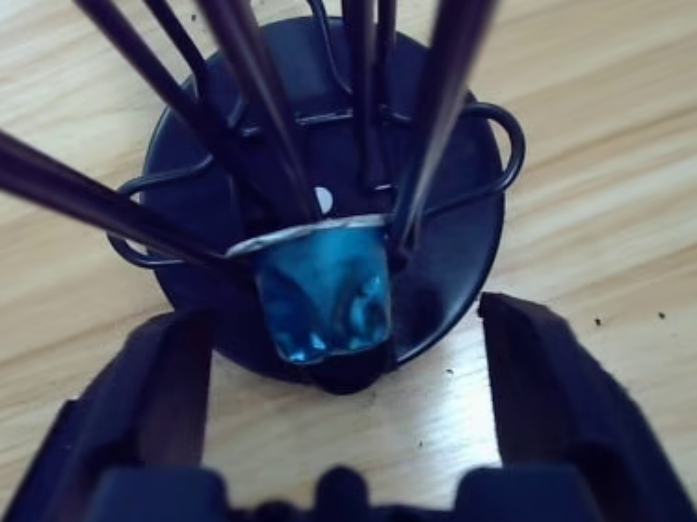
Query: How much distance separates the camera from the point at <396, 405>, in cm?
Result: 17
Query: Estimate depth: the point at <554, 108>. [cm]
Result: 18
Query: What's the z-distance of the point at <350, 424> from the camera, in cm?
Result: 17
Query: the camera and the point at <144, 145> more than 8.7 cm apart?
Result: Yes.
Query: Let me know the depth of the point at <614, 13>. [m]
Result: 0.18
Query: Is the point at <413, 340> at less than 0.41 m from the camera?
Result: Yes.
